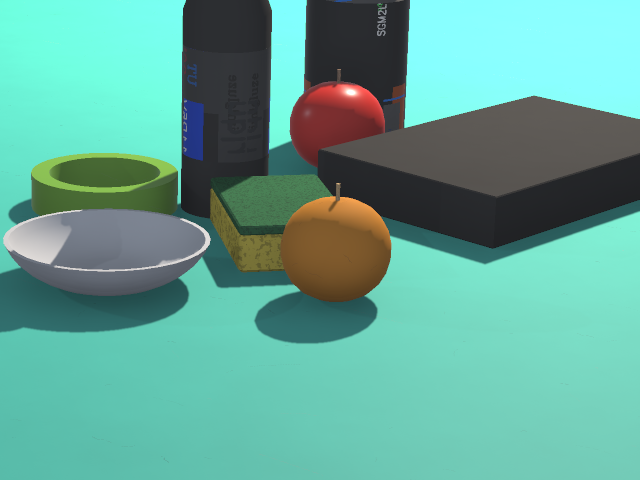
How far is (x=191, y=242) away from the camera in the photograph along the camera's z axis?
3.991 ft

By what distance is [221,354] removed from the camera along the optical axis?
1.087m

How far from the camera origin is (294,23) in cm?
197.5

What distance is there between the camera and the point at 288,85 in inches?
67.48

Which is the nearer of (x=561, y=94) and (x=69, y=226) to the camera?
(x=69, y=226)

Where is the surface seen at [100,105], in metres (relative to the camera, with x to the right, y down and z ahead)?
(-0.182, -0.111, 1.624)

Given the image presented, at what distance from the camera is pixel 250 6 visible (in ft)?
4.241

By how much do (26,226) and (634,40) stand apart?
2.961ft

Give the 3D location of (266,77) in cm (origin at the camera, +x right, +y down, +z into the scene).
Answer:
(-3.6, -10.9, 131.7)

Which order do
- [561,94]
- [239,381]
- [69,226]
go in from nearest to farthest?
[239,381], [69,226], [561,94]

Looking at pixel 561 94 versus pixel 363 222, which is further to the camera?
pixel 561 94

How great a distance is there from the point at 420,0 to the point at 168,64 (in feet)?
1.408

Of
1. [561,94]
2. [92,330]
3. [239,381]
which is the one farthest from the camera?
[561,94]

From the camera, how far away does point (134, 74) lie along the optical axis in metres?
1.736

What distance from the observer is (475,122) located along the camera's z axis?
1.461 m

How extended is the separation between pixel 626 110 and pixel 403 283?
0.516 m

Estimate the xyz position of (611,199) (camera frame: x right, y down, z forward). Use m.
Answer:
(0.205, -0.028, 1.377)

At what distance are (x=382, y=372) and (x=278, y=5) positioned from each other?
1.048 metres

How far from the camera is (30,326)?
112.0 cm

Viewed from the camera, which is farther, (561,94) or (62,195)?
(561,94)

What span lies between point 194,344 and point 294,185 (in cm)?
23.0

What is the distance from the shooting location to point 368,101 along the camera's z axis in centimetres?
142.9

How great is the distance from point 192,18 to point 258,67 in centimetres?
5.5
